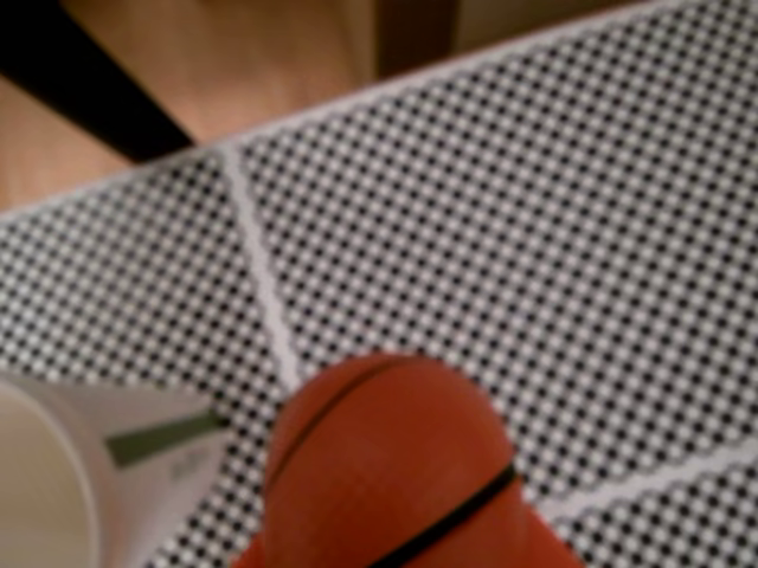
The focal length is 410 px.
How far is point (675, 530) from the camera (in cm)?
17.4
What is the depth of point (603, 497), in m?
0.176
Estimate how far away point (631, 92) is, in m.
0.193
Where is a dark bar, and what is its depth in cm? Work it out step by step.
Position in the image: (82, 83)
Edge pixels: (55, 111), (110, 58)
Size in the image = sqrt((110 - 55)^2 + (111 - 58)^2) = 76 px
Actual size ≈ 3.0 cm
Depth = focal length * actual size / size in the image = 410 * 3.0 / 76 = 16.2 cm
